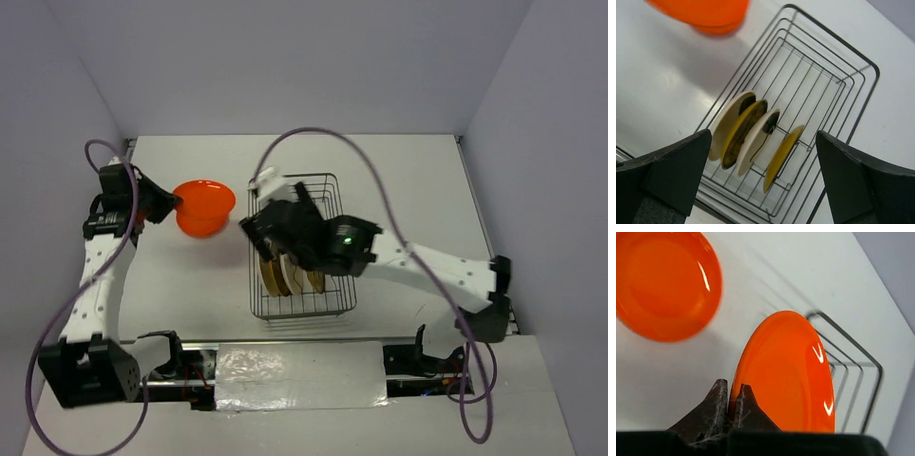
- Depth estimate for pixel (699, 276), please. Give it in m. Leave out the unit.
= 0.353
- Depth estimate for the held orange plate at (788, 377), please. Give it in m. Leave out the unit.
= 0.197
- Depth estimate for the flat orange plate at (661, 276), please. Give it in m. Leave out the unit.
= 0.319
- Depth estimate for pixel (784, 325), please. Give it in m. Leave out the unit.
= 0.192
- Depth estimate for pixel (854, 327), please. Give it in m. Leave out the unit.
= 0.638
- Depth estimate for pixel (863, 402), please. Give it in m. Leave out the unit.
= 0.702
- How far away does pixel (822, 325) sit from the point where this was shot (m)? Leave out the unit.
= 0.553
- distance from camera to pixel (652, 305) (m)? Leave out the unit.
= 0.314
